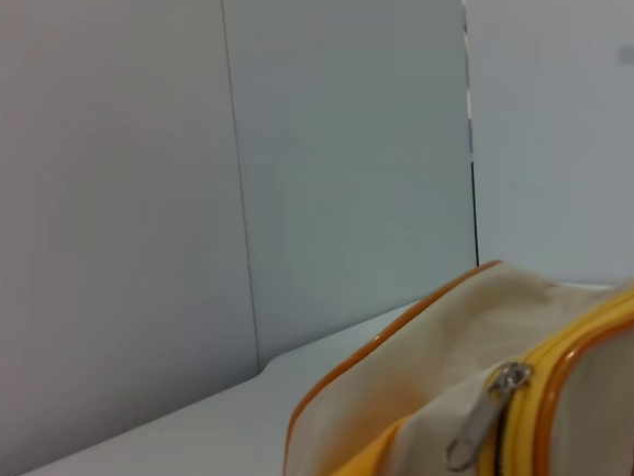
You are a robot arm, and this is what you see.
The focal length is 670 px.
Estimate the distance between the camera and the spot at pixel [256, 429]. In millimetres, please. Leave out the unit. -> 472
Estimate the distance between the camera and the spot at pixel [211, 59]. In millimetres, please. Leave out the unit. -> 565
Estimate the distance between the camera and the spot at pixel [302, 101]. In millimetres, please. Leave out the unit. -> 651
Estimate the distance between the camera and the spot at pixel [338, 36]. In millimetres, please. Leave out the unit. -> 690
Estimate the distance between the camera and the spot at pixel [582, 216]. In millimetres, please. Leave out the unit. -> 815
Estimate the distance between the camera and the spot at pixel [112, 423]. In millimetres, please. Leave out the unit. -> 500
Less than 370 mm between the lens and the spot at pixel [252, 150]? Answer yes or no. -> No.
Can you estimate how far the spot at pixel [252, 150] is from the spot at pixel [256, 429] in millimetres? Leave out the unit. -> 250
